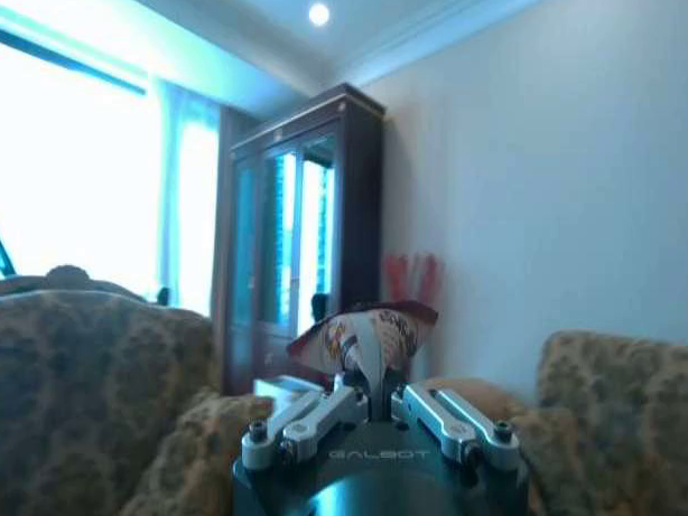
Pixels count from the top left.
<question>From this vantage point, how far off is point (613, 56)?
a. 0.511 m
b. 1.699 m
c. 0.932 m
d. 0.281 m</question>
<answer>b. 1.699 m</answer>
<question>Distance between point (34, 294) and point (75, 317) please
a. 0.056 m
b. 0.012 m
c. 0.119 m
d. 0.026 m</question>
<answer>c. 0.119 m</answer>
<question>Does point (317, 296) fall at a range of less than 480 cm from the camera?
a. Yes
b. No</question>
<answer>a. Yes</answer>
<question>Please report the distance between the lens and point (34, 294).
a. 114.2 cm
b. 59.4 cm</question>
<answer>a. 114.2 cm</answer>
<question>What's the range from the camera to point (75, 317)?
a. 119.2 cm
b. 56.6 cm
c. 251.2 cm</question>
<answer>a. 119.2 cm</answer>
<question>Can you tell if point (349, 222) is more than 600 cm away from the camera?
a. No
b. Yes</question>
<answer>a. No</answer>
